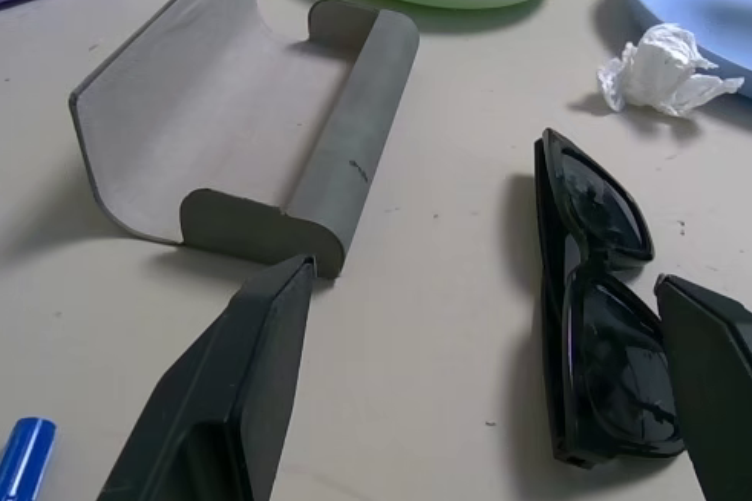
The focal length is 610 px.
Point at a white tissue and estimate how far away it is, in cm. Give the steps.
Location: (654, 75)
Edge pixels: (645, 32), (687, 115)
Size in the image = √((687 − 645)² + (115 − 32)²) = 93 px
True size ≈ 5.0 cm
Distance from the camera = focal length × true size ÷ size in the image = 610 × 5.0 ÷ 93 = 32.8 cm
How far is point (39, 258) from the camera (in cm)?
20.4
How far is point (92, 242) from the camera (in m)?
0.212
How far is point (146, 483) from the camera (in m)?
0.068
